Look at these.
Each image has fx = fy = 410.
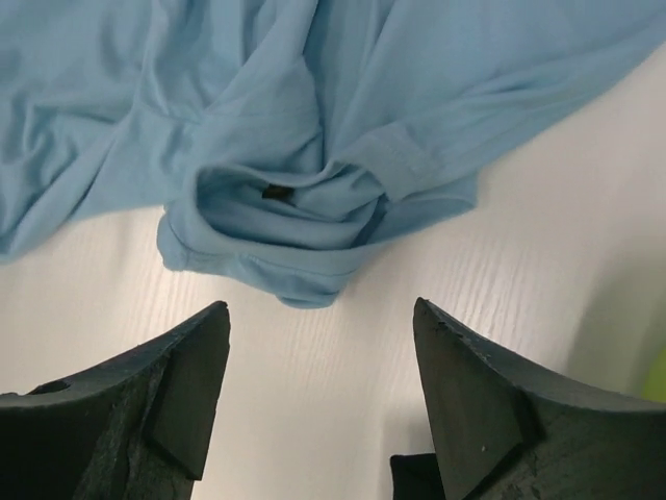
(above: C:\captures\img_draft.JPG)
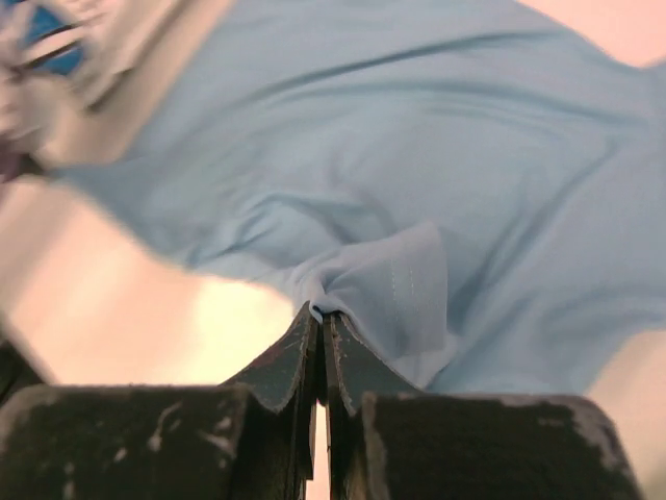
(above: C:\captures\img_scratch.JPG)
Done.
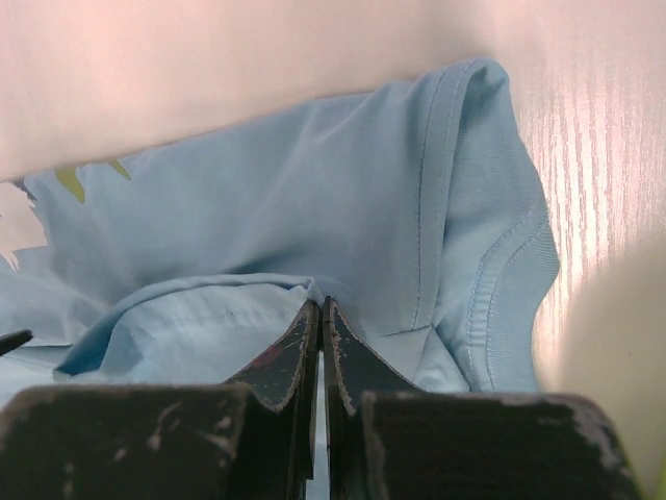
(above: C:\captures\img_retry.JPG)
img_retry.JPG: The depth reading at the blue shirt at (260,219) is 19 cm.
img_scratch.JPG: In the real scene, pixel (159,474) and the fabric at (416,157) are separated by 38 cm, point to point.
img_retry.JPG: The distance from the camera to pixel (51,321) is 26 cm.
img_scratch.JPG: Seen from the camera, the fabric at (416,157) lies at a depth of 38 cm.
